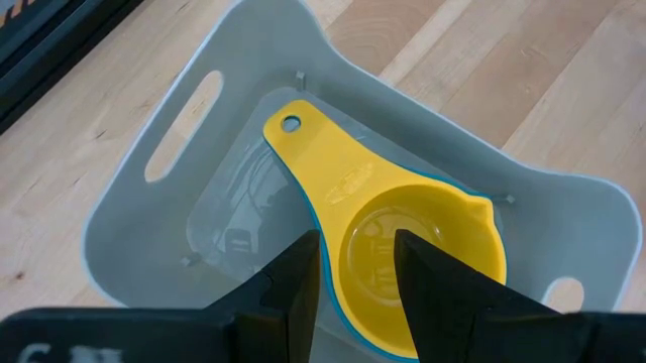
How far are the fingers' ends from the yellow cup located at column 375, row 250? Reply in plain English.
Measured from the fingertips, the yellow cup located at column 375, row 250 is 2.9 inches away.
